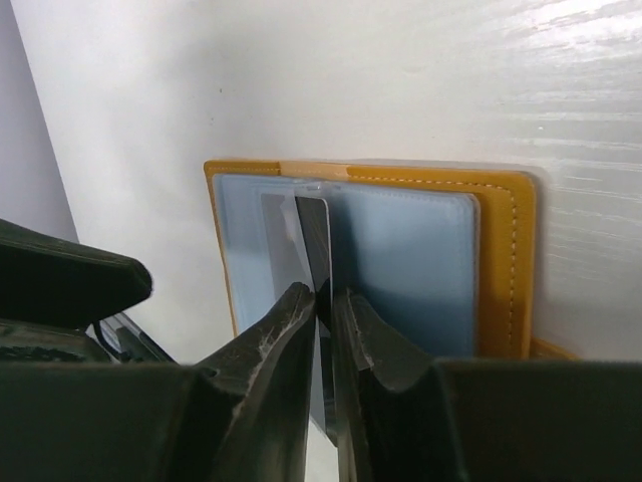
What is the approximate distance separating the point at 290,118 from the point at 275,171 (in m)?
0.024

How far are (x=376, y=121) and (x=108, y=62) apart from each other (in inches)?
10.12

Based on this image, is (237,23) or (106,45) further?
(106,45)

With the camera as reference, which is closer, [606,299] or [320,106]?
[606,299]

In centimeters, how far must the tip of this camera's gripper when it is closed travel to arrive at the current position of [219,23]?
12.4

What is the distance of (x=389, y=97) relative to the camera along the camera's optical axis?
0.409 feet

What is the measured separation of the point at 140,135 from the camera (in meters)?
0.294

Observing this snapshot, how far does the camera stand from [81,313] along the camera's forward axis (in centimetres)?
16.8

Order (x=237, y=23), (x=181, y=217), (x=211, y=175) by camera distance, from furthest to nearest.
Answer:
(x=181, y=217) → (x=211, y=175) → (x=237, y=23)

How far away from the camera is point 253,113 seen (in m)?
0.182

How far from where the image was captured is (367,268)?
0.459ft

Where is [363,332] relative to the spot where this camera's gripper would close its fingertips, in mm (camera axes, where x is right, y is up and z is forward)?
(8, -3, -53)

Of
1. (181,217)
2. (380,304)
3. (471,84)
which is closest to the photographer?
(471,84)

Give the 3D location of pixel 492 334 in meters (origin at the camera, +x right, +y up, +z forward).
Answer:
(0.046, -0.025, 0.114)

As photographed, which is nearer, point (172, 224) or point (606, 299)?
point (606, 299)

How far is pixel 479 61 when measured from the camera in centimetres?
10.1

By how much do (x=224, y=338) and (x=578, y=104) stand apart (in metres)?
0.241

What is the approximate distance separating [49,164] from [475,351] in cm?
64.2

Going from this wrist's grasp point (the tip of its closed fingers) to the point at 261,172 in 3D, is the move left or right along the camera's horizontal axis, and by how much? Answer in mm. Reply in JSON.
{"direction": "left", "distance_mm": 27}

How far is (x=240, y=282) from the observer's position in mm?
212

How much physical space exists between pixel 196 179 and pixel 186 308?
11.9cm

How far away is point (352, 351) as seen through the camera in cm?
8.8

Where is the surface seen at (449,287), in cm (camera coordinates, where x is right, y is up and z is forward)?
(3.5, -1.3, 11.7)

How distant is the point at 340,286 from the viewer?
0.153 m

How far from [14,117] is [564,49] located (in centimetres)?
66.0

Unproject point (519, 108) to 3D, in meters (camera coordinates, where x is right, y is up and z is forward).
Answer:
(0.045, 0.030, 0.097)

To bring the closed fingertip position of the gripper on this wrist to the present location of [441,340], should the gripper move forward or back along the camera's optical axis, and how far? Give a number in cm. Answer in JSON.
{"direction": "back", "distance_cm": 2.6}
